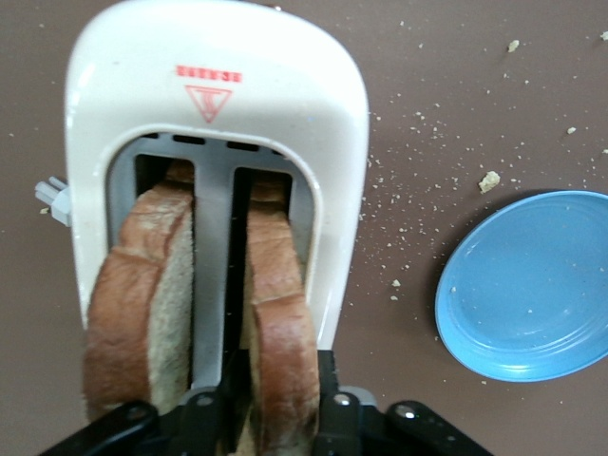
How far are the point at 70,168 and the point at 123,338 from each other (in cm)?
8.5

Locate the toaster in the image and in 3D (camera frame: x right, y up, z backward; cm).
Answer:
(218,58), at (-3.2, 6.3, -13.2)

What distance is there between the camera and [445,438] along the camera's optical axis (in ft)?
0.316

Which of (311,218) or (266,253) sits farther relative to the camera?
(311,218)

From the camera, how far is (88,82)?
13.6 centimetres

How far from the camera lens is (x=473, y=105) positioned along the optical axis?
29.3 cm

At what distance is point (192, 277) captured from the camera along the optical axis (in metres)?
0.169

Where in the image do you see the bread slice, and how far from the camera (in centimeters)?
[279,313], 11.5 centimeters

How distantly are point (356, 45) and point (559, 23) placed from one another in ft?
0.495

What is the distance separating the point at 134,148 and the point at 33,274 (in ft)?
0.936

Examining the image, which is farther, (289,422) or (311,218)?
(311,218)

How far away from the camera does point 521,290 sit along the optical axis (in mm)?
351

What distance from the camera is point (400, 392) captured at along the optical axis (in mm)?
403

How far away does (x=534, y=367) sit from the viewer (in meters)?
0.368

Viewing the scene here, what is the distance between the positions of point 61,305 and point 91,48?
313 millimetres

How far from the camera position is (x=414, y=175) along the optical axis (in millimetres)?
314

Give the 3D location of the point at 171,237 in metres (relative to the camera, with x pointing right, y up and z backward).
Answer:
(-0.049, -0.002, -0.133)

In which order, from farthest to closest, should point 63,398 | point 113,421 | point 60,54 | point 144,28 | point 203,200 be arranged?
1. point 63,398
2. point 60,54
3. point 203,200
4. point 144,28
5. point 113,421

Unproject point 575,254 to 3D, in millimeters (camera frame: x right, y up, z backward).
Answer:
(246, -20, -335)
